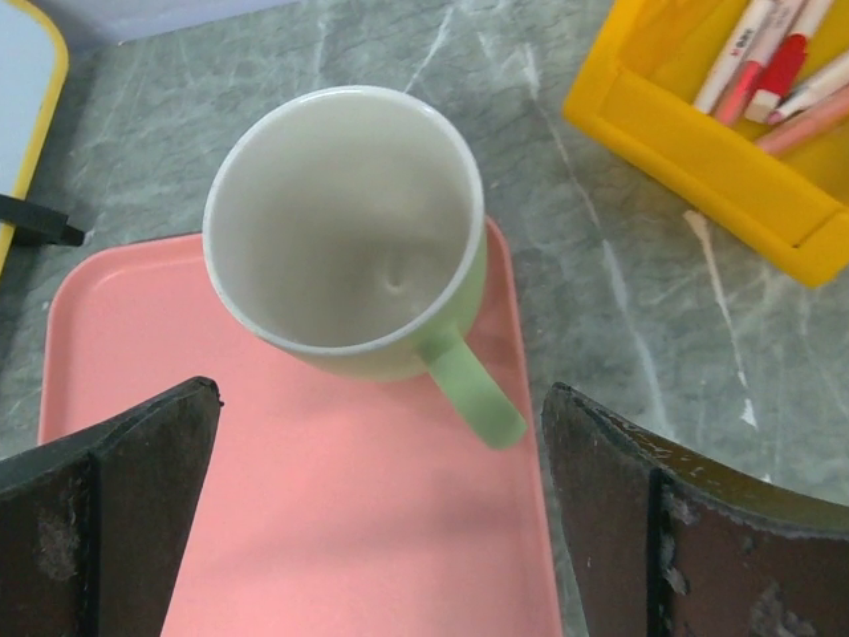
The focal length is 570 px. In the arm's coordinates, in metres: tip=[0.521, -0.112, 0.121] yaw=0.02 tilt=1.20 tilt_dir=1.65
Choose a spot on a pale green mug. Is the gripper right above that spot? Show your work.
Pale green mug: at (344, 224)
Spot straight below the gripper: (422, 434)
Offset right in the picture ≈ -0.024 m
Offset up in the picture ≈ 0.073 m
Picture right, in the arm's axes = (cos(yaw), sin(yaw)) = (cos(0.02), sin(0.02)) = (1.000, 0.020)
Picture up, in the arm's axes = (-sin(yaw), cos(yaw)) = (-0.020, 1.000)
Move = offset right × picture right + offset up × picture up = -0.024 × (1.000, 0.020) + 0.073 × (-0.020, 1.000) = (-0.025, 0.073) m
Goal = tip + move = (0.521, -0.112) + (-0.025, 0.073) = (0.496, -0.039) m
Distance to move = √((-0.025)² + 0.073²) = 0.077 m
Lined up (within 0.02 m)? 0.077 ≥ 0.02, so no
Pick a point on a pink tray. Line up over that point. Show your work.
Pink tray: at (304, 530)
Spot straight below the gripper: (422, 434)
Offset right in the picture ≈ -0.050 m
Offset up in the picture ≈ -0.039 m
Picture right, in the arm's axes = (cos(yaw), sin(yaw)) = (cos(0.02), sin(0.02)) = (1.000, 0.020)
Picture up, in the arm's axes = (-sin(yaw), cos(yaw)) = (-0.020, 1.000)
Move = offset right × picture right + offset up × picture up = -0.050 × (1.000, 0.020) + (-0.039) × (-0.020, 1.000) = (-0.049, -0.040) m
Goal = tip + move = (0.521, -0.112) + (-0.049, -0.040) = (0.472, -0.152) m
Distance to move = √((-0.049)² + (-0.040)²) = 0.063 m
Lined up already (within 0.02 m)? 0.063 ≥ 0.02, so no
